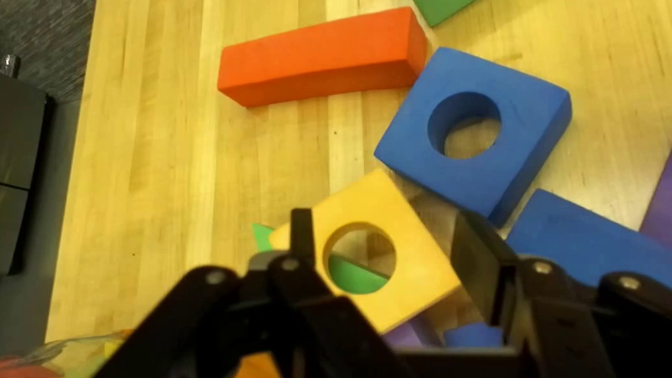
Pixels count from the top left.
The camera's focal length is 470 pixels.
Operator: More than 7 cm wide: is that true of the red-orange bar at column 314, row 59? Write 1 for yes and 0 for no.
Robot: 0
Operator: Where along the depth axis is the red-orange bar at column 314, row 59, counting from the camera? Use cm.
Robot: 31.9
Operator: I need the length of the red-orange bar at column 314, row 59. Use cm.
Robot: 15.6
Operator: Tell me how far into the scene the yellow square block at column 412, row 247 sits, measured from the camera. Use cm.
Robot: 23.5
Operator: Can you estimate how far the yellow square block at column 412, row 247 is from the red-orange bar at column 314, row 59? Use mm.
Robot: 152
